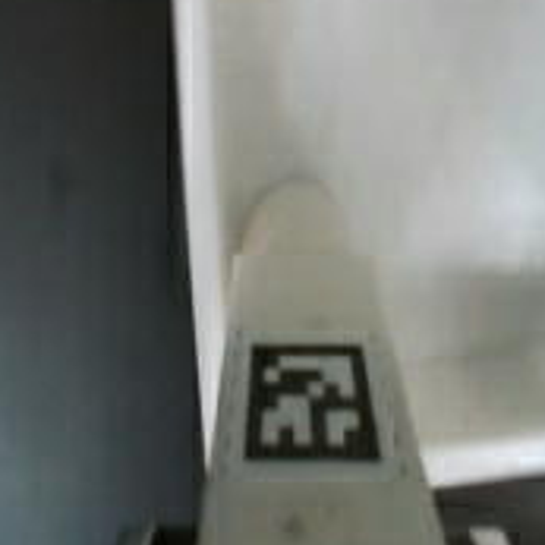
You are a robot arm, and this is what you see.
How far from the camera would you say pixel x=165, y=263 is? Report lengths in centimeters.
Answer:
around 14.4 cm
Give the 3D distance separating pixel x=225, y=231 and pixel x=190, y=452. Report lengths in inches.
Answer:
around 1.8 in
